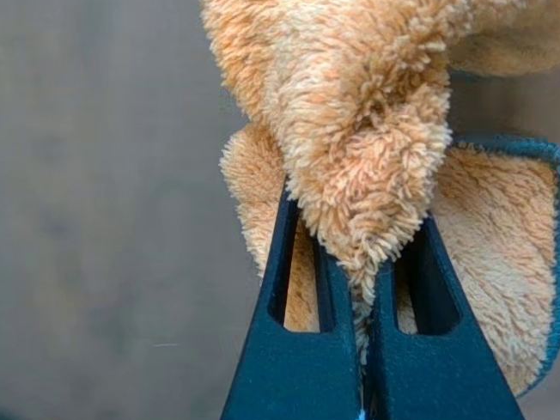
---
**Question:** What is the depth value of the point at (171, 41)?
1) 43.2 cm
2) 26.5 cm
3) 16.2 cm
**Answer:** 2

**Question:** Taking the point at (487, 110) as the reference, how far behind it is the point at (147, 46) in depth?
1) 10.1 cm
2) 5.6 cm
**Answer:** 2

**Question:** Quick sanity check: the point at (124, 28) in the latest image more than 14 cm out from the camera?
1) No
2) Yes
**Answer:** 2

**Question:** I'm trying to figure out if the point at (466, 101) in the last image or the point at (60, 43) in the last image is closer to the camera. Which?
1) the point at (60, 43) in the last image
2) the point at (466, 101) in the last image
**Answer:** 2

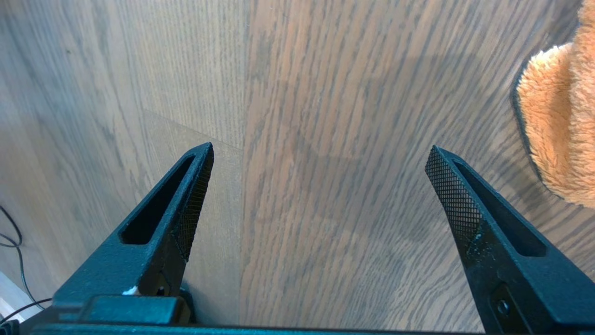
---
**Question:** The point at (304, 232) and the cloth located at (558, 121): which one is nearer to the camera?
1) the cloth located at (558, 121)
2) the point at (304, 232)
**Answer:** 1

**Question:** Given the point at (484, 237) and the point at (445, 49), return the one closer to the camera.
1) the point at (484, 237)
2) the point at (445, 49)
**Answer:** 1

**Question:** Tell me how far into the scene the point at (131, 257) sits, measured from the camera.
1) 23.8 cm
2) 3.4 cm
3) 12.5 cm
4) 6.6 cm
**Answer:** 4

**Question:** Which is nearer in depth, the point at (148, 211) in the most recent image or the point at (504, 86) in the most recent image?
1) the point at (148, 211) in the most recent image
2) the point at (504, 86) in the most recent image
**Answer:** 1

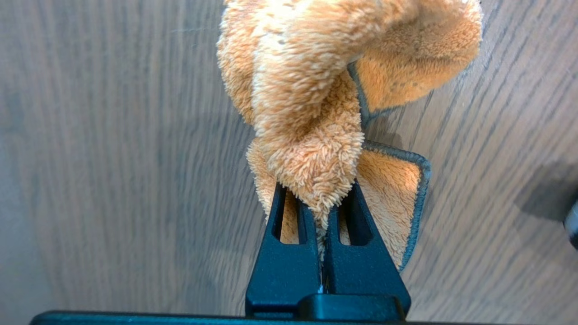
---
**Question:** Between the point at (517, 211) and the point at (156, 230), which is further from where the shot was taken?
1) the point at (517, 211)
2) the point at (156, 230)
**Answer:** 2

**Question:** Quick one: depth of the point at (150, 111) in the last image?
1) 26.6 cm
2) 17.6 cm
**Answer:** 2

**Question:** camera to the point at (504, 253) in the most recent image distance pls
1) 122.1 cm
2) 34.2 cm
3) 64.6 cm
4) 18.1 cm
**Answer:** 4

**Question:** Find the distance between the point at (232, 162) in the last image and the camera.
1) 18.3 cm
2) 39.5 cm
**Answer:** 1

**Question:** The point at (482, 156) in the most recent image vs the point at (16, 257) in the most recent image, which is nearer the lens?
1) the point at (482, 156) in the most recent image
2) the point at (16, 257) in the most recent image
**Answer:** 1

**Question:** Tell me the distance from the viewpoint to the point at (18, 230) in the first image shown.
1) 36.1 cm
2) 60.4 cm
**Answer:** 1

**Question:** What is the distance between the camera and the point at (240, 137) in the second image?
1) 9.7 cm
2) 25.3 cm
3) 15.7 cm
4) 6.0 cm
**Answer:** 2

